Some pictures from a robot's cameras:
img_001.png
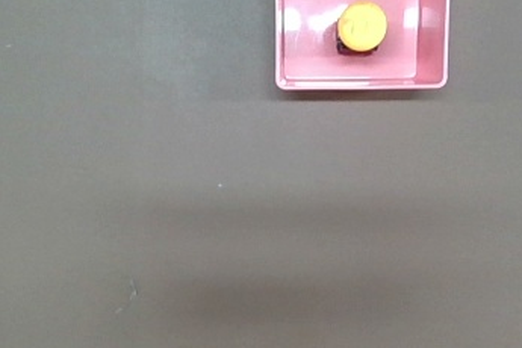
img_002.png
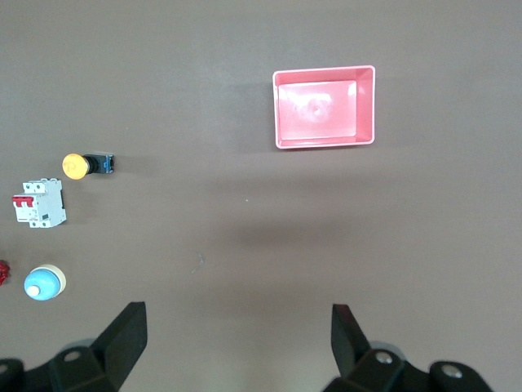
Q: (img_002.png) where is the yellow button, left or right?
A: Left.
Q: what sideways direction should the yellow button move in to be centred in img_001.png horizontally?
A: Left.
